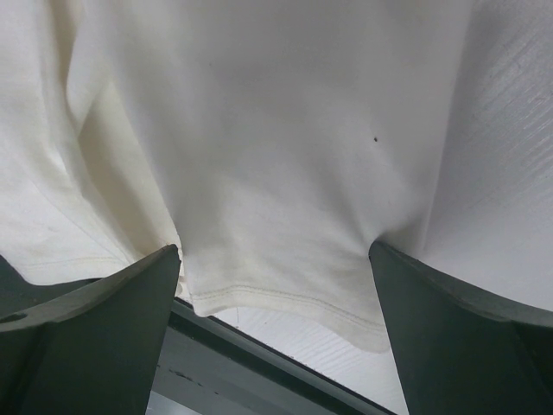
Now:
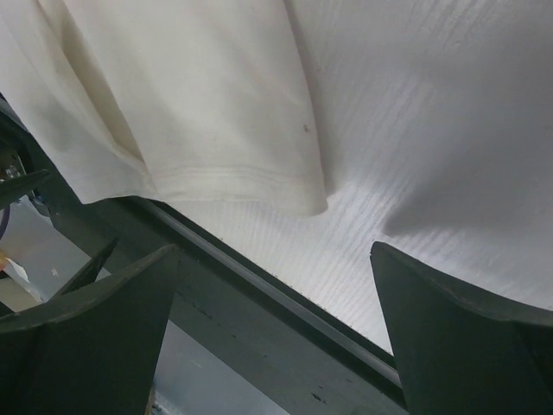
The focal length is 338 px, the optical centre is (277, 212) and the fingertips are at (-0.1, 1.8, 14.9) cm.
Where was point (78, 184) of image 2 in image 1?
[35, 268]
